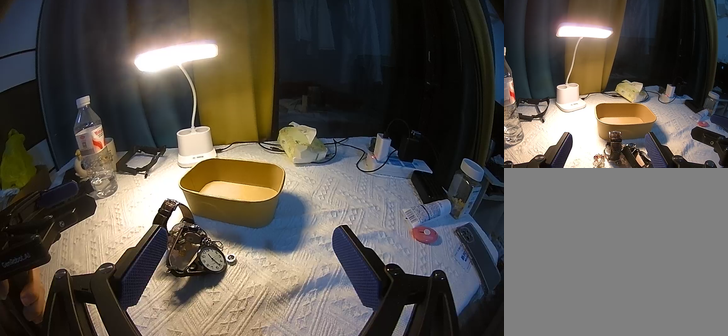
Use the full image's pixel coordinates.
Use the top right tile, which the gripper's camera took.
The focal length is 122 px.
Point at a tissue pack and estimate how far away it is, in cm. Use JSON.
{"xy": [630, 92], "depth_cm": 50.8}
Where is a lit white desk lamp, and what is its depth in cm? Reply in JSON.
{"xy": [570, 98], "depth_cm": 44.2}
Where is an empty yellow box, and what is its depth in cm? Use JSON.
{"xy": [626, 118], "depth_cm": 39.8}
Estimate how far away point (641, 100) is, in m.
0.53
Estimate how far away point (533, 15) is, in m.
0.29
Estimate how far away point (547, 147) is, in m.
0.24
